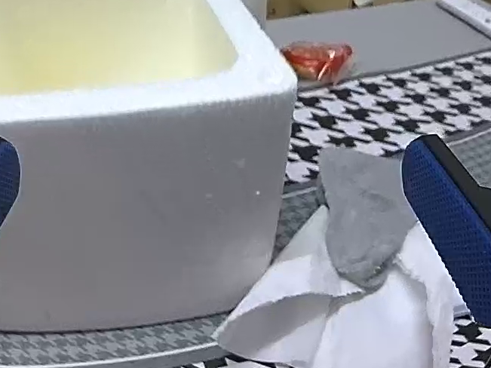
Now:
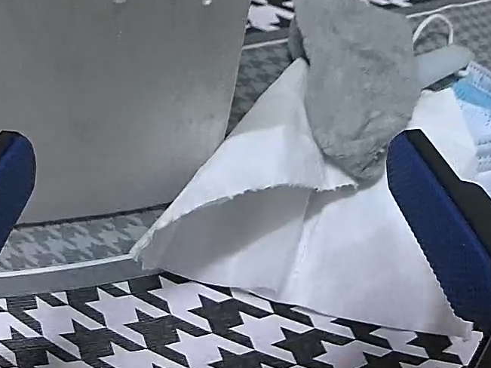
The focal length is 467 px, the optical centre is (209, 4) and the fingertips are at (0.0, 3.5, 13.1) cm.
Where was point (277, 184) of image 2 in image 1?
[306, 292]
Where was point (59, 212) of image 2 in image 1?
[153, 318]
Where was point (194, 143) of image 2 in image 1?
[251, 271]
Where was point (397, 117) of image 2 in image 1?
[391, 244]
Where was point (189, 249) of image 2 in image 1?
[246, 339]
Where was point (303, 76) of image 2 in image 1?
[325, 219]
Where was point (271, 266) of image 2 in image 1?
[303, 348]
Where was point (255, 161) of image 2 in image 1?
[290, 279]
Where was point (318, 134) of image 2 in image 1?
[334, 259]
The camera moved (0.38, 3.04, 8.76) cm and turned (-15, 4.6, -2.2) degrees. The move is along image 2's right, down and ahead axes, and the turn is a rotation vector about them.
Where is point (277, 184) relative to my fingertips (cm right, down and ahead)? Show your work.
Match in image 1: (306, 292)
Lens distortion: too large to triangulate
Depth by eye ≈ 14.0 cm
Right of the camera ≈ 2.2 cm
Down from the camera ≈ 5.8 cm
Offset = (right, down, depth) - fingertips = (2.2, 5.8, 14.0) - (0.0, 3.5, 13.1) = (2.2, 2.3, 0.9) cm
Is that point where the fingertips would close? no
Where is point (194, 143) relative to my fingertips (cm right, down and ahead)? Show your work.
Match in image 1: (251, 271)
Lens distortion: too large to triangulate
Depth by eye ≈ 16.2 cm
Right of the camera ≈ -0.5 cm
Down from the camera ≈ 5.0 cm
Offset = (right, down, depth) - fingertips = (-0.5, 5.0, 16.2) - (0.0, 3.5, 13.1) = (-0.5, 1.5, 3.1) cm
Is that point where the fingertips would close? no
